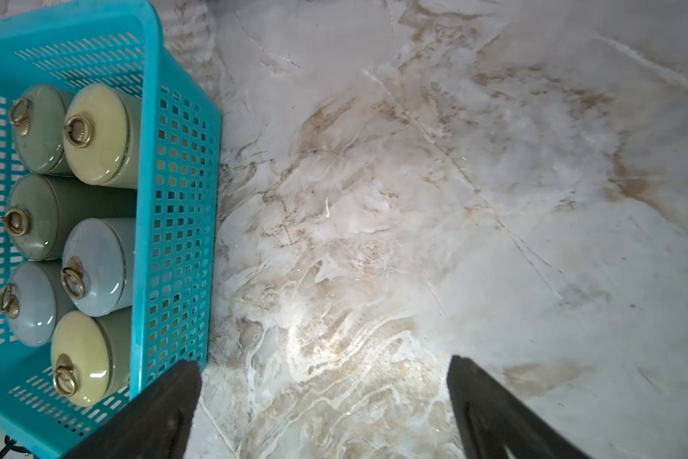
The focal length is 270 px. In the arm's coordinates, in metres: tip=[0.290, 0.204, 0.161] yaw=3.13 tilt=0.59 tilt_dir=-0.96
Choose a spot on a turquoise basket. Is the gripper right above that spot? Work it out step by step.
Turquoise basket: pixel (69, 46)
Going straight down, the gripper lands at: (388, 283)
Error right in the image: about -0.242 m
Error up in the image: about 0.184 m
Image right, in the arm's axes = (cos(yaw), sin(yaw)) = (cos(3.13), sin(3.13)) = (-1.000, 0.012)
Image up, in the arm's axes = (-sin(yaw), cos(yaw)) = (-0.012, -1.000)
Move = error right * image right + error up * image up = -0.242 * (-1.000, 0.012) + 0.184 * (-0.012, -1.000) = (0.240, -0.187) m
Target = tip + move = (0.290, 0.204) + (0.240, -0.187) = (0.530, 0.017) m
Length of the move = sqrt(0.240^2 + (-0.187)^2) = 0.304 m
Lined up (within 0.02 m)? 0.304 >= 0.02, so no
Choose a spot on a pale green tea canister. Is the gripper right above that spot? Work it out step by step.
Pale green tea canister: pixel (38, 110)
Going straight down, the gripper lands at: (388, 283)
Error right in the image: about -0.299 m
Error up in the image: about 0.144 m
Image right, in the arm's axes = (cos(yaw), sin(yaw)) = (cos(3.13), sin(3.13)) = (-1.000, 0.012)
Image up, in the arm's axes = (-sin(yaw), cos(yaw)) = (-0.012, -1.000)
Move = error right * image right + error up * image up = -0.299 * (-1.000, 0.012) + 0.144 * (-0.012, -1.000) = (0.297, -0.148) m
Target = tip + move = (0.290, 0.204) + (0.297, -0.148) = (0.587, 0.056) m
Length of the move = sqrt(0.297^2 + (-0.148)^2) = 0.332 m
Lined up (within 0.02 m)? 0.332 >= 0.02, so no
